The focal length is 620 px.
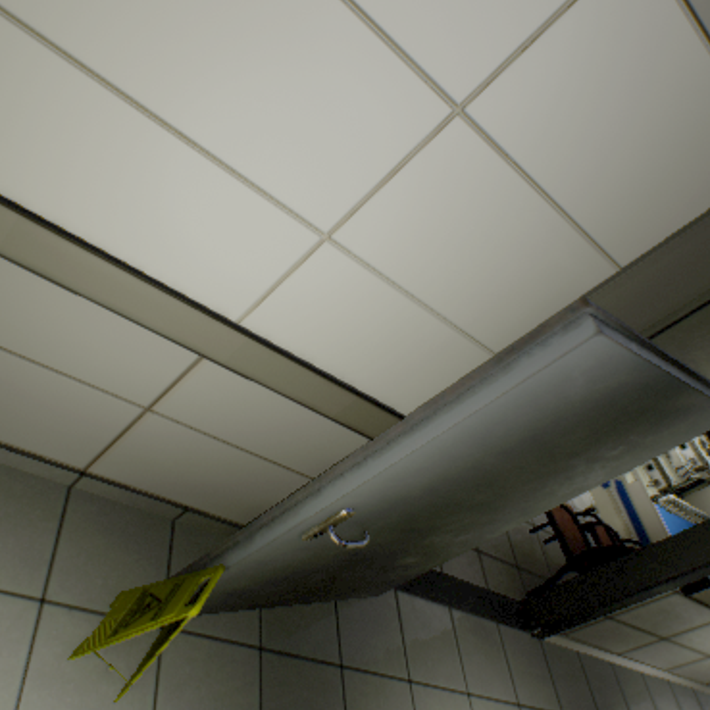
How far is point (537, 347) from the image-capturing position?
1.57 metres

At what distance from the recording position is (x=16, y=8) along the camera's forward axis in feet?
4.15

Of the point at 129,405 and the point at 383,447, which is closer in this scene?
the point at 383,447

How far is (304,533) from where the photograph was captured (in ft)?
6.85

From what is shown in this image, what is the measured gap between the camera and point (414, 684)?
3.35m

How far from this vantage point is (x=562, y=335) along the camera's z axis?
5.04ft

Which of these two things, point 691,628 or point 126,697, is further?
point 691,628

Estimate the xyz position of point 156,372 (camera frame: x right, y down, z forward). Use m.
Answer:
(-0.70, 0.06, 2.12)

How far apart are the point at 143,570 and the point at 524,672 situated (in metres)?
2.79

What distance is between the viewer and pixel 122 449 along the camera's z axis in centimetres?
242

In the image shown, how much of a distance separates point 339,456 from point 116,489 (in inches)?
38.0

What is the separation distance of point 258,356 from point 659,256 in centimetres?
131

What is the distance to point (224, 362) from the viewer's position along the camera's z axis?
2058 mm

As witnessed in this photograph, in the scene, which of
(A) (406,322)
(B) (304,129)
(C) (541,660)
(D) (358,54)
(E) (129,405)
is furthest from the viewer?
(C) (541,660)

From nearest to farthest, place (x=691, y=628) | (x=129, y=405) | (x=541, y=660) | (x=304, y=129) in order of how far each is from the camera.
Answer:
(x=304, y=129)
(x=129, y=405)
(x=541, y=660)
(x=691, y=628)

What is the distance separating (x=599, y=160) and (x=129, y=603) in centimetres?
218

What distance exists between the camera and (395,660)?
334 cm

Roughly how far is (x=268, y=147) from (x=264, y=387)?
95 cm

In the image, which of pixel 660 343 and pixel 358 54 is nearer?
pixel 358 54

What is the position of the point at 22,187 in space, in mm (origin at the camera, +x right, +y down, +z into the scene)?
(-879, -441, 1562)

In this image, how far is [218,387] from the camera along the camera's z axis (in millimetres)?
2220

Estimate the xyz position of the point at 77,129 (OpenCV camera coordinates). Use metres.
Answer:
(-0.69, -0.56, 1.47)

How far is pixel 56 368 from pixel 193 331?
1.74 feet
